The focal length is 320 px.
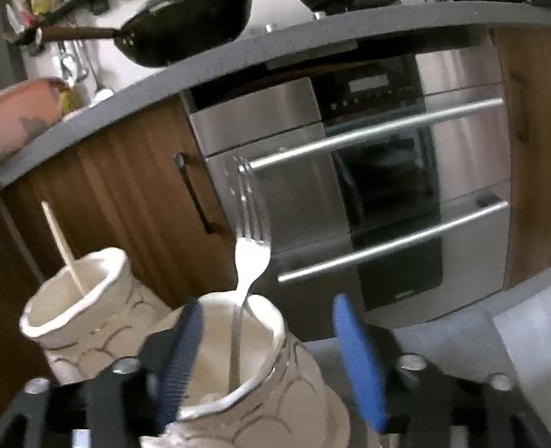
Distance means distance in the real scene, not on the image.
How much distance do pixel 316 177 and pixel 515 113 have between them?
1.470 ft

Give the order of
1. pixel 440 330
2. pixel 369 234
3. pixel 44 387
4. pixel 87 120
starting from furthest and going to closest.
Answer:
pixel 369 234 > pixel 87 120 > pixel 440 330 > pixel 44 387

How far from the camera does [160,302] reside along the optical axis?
0.617 ft

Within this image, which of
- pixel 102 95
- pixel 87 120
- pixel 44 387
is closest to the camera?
pixel 44 387

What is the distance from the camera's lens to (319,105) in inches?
19.18

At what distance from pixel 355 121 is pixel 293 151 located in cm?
12.2

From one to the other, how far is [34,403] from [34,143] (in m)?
0.57

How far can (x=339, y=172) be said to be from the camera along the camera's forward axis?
53.1cm

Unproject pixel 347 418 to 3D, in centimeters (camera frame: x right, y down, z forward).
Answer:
(4.7, 12.5, 17.5)

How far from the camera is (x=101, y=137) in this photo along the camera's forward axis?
1.570 ft

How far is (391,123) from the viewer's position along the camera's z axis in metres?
0.46

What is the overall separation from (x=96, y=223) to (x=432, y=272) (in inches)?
27.59

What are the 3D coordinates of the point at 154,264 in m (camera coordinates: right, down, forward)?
(-0.235, 0.078, 0.586)

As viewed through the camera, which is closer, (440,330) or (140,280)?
(440,330)

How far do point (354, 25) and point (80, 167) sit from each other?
0.52 metres

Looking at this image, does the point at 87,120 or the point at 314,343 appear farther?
the point at 87,120

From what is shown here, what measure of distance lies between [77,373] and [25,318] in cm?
5.0

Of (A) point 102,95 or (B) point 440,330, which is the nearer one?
(B) point 440,330

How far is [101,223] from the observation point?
0.55 m

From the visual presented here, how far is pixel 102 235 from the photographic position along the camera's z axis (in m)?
0.56

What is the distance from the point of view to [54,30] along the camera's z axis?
0.41 meters

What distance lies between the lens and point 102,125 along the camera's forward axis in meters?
0.45

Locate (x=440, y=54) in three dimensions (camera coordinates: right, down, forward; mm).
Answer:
(290, -297, 449)
